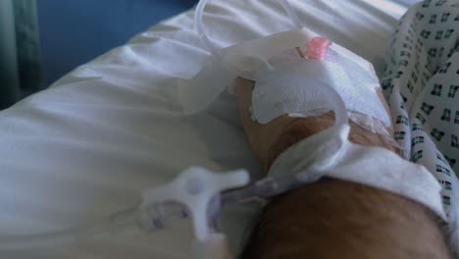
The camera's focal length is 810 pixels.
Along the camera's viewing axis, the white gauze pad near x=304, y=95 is 41 cm out.
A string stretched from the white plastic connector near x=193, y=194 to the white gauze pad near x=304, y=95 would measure 12 cm.
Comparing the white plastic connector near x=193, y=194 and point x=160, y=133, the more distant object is point x=160, y=133.
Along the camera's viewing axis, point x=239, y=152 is 45 cm out.
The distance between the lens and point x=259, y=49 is 47 cm.
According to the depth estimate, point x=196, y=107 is 48 cm from the camera.
